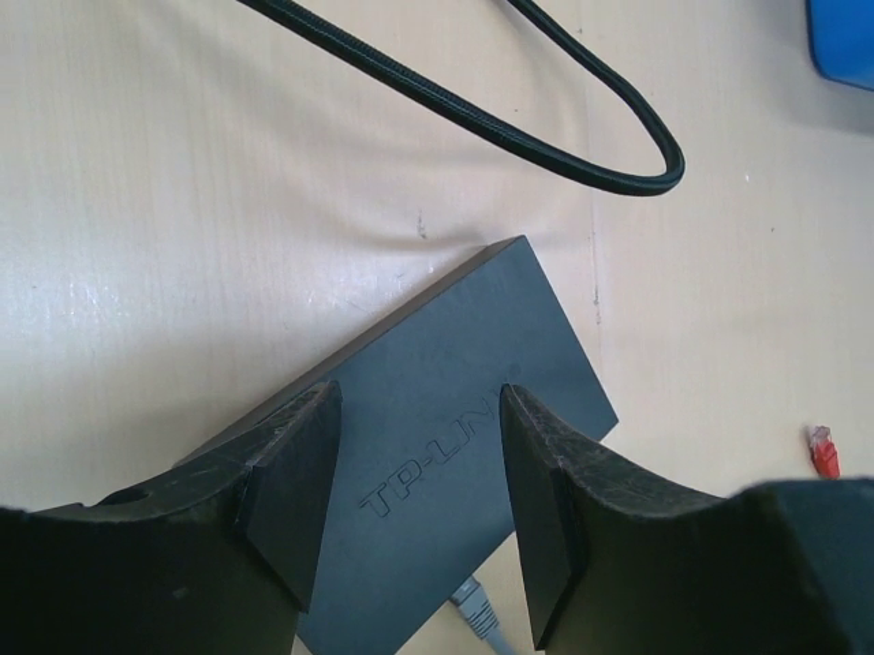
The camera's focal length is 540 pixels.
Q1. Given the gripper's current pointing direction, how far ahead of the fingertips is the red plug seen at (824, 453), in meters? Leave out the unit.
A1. 0.085

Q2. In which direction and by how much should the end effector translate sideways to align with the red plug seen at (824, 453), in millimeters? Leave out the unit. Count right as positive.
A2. +273

